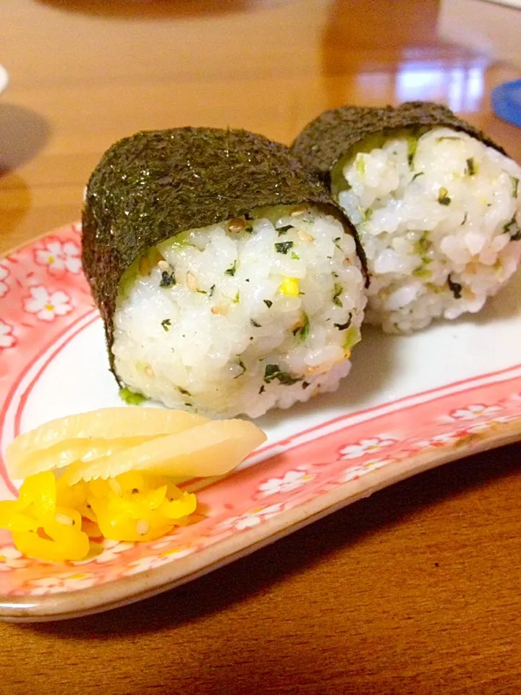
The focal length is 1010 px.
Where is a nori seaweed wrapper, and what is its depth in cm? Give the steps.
Position in the image: (182, 197)
Edges: (82, 229), (295, 158)
Apparent size = sqrt((295 - 82)**2 + (229 - 158)**2) = 225 px
Actual size ~ 5.2 cm
Depth = focal length * actual size / apparent size = 1010 * 5.2 / 225 = 23.3 cm
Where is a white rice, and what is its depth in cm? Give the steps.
Position in the image: (243, 314)
Edges: (115, 364), (360, 271)
Apparent size = sqrt((360 - 115)**2 + (364 - 271)**2) = 262 px
Actual size ~ 5.8 cm
Depth = focal length * actual size / apparent size = 1010 * 5.8 / 262 = 22.4 cm
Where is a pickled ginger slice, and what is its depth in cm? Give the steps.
Position in the image: (179, 453)
Edges: (64, 476), (265, 437)
Apparent size = sqrt((265 - 64)**2 + (476 - 437)**2) = 205 px
Actual size ~ 4.2 cm
Depth = focal length * actual size / apparent size = 1010 * 4.2 / 205 = 20.7 cm
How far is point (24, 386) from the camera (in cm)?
24.8
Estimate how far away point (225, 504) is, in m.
0.213
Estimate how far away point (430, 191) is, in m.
0.246
